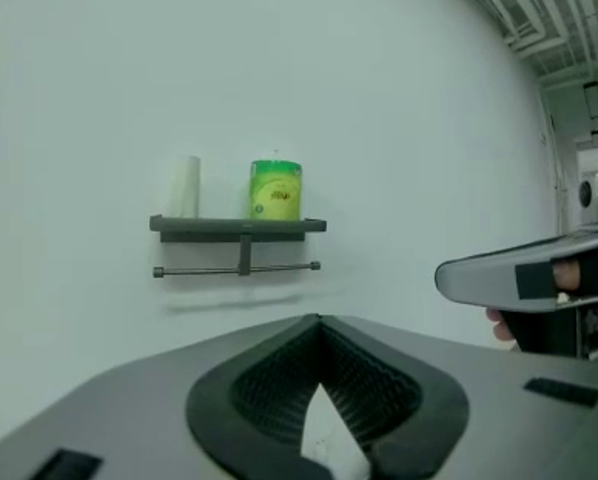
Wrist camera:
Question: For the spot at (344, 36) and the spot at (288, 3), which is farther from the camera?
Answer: spot at (344, 36)

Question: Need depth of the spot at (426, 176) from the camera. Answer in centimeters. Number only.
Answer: 63.7

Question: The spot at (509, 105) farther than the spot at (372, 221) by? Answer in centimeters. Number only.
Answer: 36.6

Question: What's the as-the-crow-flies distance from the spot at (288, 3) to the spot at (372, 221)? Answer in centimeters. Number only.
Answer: 63.4

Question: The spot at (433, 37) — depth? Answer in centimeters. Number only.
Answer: 65.2

